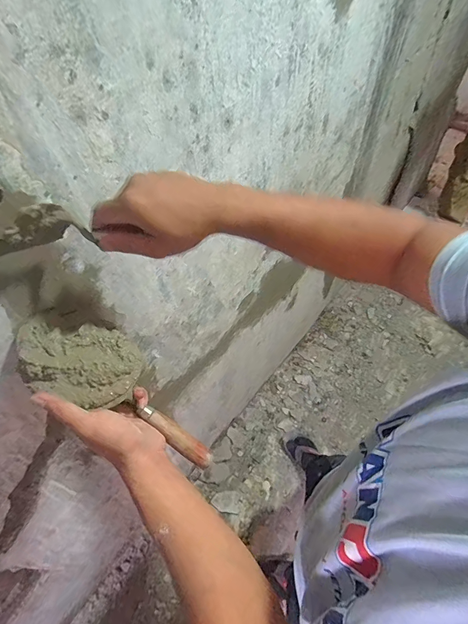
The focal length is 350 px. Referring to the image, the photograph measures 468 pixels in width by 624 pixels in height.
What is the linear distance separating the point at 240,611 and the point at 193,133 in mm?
583

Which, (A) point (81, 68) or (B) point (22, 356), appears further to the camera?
(B) point (22, 356)

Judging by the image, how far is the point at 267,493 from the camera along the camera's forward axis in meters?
1.364

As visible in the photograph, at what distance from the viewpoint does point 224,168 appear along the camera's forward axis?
607 millimetres

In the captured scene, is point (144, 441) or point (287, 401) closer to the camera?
point (144, 441)

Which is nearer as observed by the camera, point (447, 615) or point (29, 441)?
point (447, 615)

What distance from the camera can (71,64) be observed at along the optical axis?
1.136ft

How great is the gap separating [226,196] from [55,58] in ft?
0.669

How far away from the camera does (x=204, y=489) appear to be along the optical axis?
1365 mm

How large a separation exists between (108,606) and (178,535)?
1.225m

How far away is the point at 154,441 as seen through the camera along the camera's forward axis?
39.6cm

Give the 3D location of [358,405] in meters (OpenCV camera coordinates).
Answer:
(0.547, 0.413, 1.520)

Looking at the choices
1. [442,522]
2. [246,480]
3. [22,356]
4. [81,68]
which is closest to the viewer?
[442,522]

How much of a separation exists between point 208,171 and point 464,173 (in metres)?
1.708

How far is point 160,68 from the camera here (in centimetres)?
41.9

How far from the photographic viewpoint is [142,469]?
1.170 feet

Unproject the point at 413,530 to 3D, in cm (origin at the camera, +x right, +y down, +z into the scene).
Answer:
(12.1, 14.7, 23.0)

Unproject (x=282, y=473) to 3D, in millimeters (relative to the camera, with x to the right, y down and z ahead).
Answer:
(199, 660, 1400)

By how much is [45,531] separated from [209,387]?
52.0 centimetres

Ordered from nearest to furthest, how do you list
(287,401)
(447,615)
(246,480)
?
1. (447,615)
2. (246,480)
3. (287,401)

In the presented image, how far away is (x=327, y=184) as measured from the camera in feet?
3.286

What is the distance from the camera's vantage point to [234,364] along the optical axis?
114.2 cm

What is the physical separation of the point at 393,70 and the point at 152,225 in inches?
42.72
